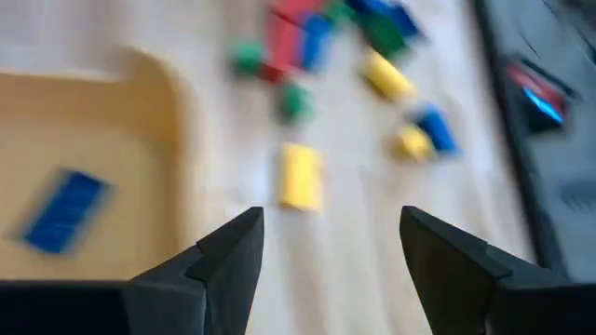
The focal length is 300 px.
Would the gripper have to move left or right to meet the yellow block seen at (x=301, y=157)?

The yellow block seen at (x=301, y=157) is positioned to the gripper's left.

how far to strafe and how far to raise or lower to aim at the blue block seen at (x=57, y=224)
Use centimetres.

The in-plane displacement between the gripper axis and the blue block seen at (x=57, y=224) amounts to 20.8cm left and 7.1cm down.

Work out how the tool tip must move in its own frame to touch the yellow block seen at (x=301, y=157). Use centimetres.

Using the gripper's own axes, the move from the fingertips to the yellow block seen at (x=301, y=157) is 1.2cm left, 3.9cm down and 18.9cm forward.

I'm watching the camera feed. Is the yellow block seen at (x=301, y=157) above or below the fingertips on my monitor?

In the photo, the yellow block seen at (x=301, y=157) is above the fingertips.

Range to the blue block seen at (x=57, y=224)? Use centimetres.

From the viewpoint of this photo, the blue block seen at (x=57, y=224) is 24.2cm away.

